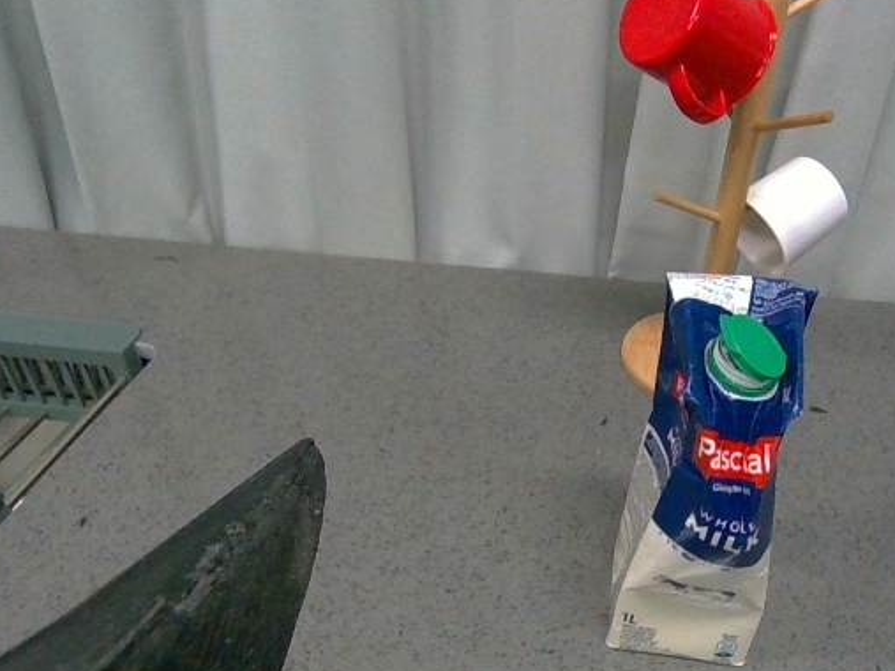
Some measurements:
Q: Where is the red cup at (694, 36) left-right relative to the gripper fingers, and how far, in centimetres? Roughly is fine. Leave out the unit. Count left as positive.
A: -7
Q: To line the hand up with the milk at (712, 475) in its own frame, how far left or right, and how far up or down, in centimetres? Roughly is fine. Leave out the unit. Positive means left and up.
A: [-6, -12]
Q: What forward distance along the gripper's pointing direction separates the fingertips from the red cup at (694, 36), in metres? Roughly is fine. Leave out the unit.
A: 0.35
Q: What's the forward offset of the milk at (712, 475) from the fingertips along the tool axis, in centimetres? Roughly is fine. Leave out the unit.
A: 14
